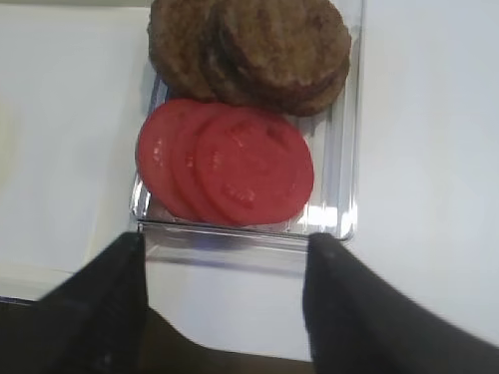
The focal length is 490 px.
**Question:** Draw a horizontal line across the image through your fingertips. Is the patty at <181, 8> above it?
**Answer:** yes

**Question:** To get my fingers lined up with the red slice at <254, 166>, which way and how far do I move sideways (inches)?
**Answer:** right: 0.8 in

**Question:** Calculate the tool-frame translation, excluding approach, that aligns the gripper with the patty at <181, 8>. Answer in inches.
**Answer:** left: 1.1 in; up: 1.9 in

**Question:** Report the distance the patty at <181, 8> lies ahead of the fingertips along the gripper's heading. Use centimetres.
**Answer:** approx. 23.9 cm

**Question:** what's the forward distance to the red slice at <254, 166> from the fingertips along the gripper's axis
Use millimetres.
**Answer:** approx. 187 mm

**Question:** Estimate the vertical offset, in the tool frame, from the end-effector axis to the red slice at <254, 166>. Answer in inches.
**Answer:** down: 1.8 in

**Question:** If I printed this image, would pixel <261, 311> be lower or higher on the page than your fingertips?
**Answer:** lower

